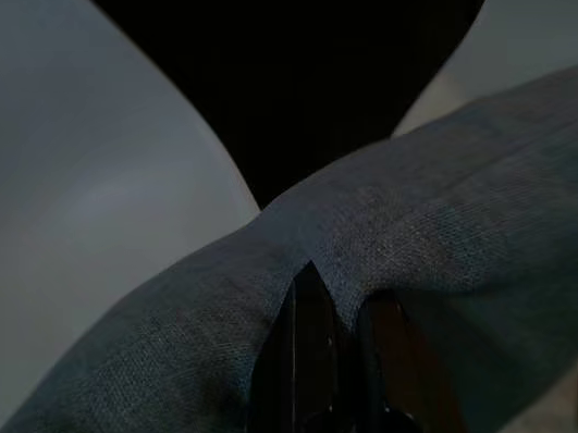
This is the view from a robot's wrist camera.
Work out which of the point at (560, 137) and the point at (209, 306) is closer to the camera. point at (209, 306)
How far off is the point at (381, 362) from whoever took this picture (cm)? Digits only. 7.3
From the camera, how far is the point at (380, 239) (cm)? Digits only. 9.4
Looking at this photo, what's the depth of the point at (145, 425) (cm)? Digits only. 8.4
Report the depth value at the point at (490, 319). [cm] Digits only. 11.0
